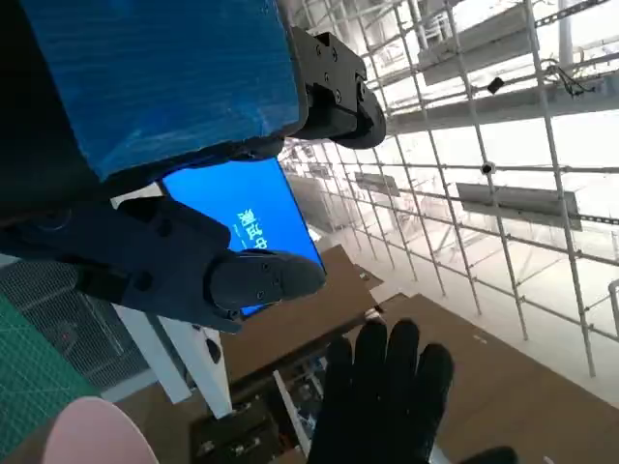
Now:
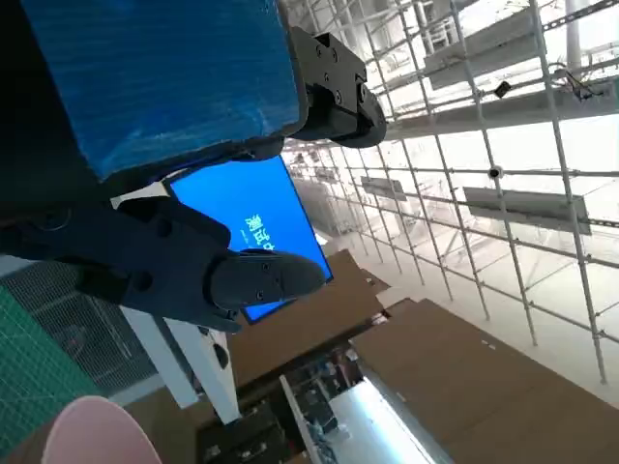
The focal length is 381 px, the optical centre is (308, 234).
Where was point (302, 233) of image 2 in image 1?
[296, 230]
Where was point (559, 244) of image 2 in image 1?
[550, 239]
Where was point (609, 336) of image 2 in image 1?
[598, 331]
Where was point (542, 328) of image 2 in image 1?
[533, 322]
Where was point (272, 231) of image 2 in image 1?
[264, 227]
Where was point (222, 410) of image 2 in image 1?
[215, 405]
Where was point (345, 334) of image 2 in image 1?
[339, 330]
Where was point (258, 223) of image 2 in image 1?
[251, 218]
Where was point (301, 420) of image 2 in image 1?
[294, 415]
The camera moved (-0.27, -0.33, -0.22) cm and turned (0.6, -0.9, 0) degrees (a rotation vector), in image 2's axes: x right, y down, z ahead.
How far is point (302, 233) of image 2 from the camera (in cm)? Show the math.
Same point in image 1: (296, 230)
Lens distortion: small
Without the rotation = (296, 230) rotated by (-0.6, 0.9, 0) degrees = (302, 234)
Disparity in y = 234 − 233 = 1 px, too small to triangulate
Depth ≈ 123.6 cm
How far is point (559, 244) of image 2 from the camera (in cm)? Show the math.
Same point in image 1: (550, 239)
Lens distortion: small
Without the rotation = (550, 239) rotated by (-0.6, 0.9, 0) degrees = (559, 243)
Disparity in y = 243 − 244 = -1 px, too small to triangulate
Depth ≈ 307.2 cm
